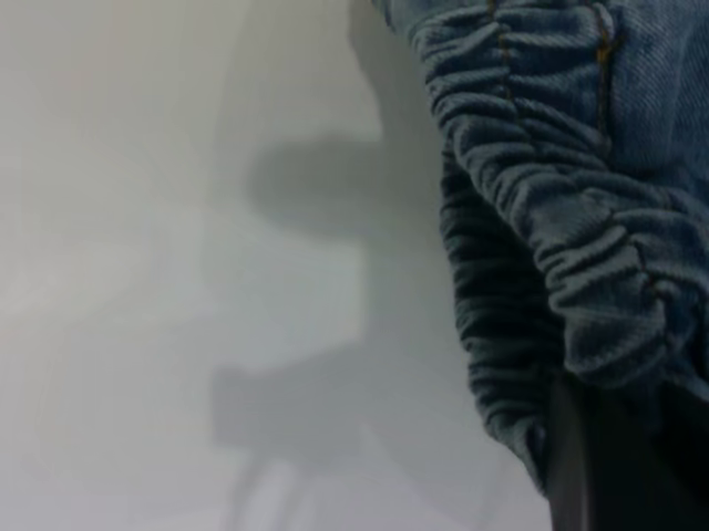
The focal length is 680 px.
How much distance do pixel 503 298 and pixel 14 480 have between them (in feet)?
0.547

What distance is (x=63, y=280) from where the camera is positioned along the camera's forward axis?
0.214m

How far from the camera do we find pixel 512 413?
140mm

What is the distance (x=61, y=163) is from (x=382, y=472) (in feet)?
0.459

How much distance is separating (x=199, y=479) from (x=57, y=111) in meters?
0.124

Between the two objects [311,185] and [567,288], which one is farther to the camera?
[311,185]

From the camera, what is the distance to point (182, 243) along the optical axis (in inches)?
8.40

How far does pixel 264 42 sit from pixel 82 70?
56 mm

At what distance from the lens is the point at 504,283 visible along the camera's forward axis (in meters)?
0.157

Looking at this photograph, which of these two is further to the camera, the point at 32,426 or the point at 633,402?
the point at 32,426

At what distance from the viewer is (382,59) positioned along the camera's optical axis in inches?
8.27

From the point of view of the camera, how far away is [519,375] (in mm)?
146

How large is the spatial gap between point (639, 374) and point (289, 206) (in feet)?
0.420

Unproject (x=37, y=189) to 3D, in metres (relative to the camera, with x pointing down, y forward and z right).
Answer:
(-0.026, 0.212, -0.101)

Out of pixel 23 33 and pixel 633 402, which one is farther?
pixel 23 33

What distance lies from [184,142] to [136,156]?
0.051ft

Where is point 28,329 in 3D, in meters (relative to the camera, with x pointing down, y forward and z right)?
(0.017, 0.215, -0.104)

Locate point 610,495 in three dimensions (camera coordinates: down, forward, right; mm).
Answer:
(27, 83, 30)

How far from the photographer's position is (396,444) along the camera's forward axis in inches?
8.49

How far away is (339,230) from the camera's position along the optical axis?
0.698ft

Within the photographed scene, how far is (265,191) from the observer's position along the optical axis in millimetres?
213
